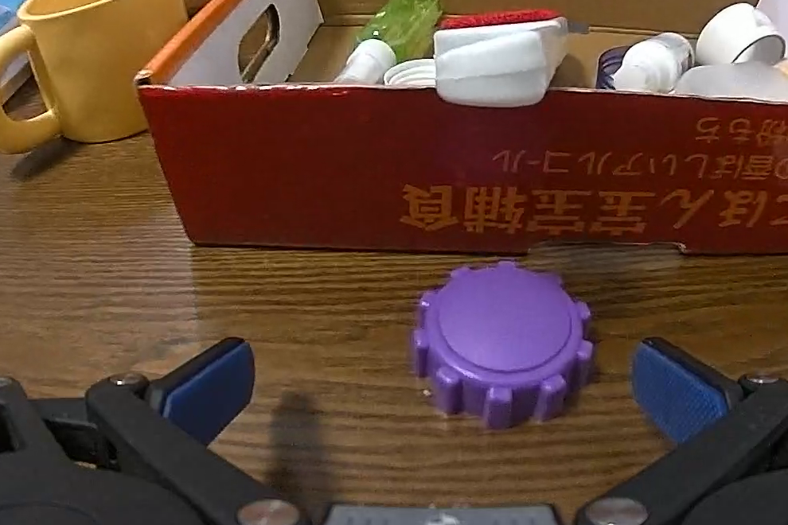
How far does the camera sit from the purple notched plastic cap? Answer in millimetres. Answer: 160
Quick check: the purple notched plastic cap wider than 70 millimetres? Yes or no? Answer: no
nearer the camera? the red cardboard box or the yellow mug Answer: red cardboard box
